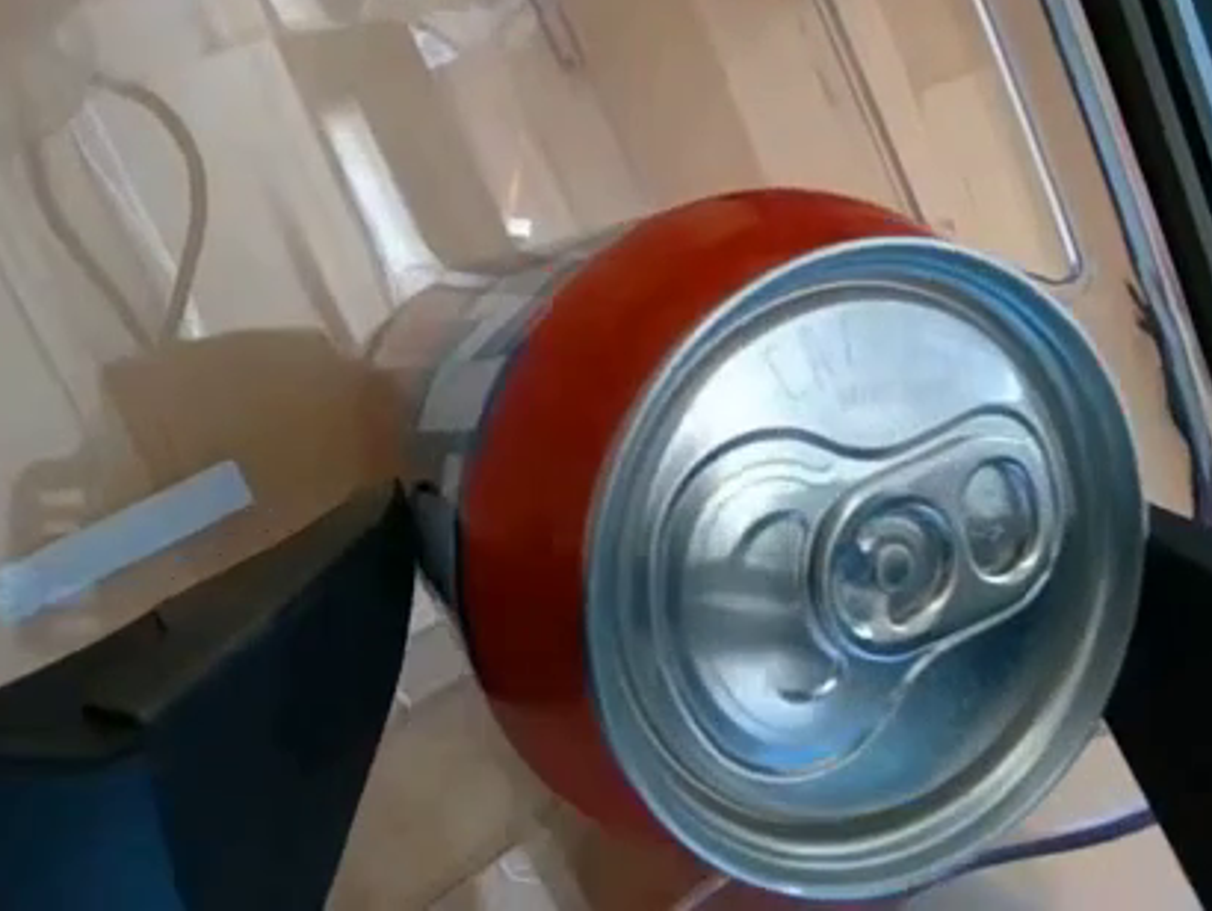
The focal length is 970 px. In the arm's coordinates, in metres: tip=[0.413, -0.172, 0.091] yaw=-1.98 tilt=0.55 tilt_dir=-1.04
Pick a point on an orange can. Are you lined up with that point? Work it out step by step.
Orange can: at (811, 542)
Spot straight below the gripper: (744, 548)
Offset right in the image ≈ -0.008 m, ignoring height (the point only appears right of the landing spot because of the viewpoint)
Offset up in the image ≈ 0.003 m
Image right, in the arm's axes = (cos(yaw), sin(yaw)) = (cos(-1.98), sin(-1.98)) = (-0.398, -0.917)
Image up, in the arm's axes = (-sin(yaw), cos(yaw)) = (0.917, -0.398)
Move = offset right · image right + offset up · image up = -0.008 · (-0.398, -0.917) + 0.003 · (0.917, -0.398) = (0.006, 0.006) m
New position = tip + move = (0.413, -0.172) + (0.006, 0.006) = (0.419, -0.166) m
Distance to move = √(0.006² + 0.006²) = 0.008 m
Lined up (within 0.02 m)? 0.008 < 0.02, so yes
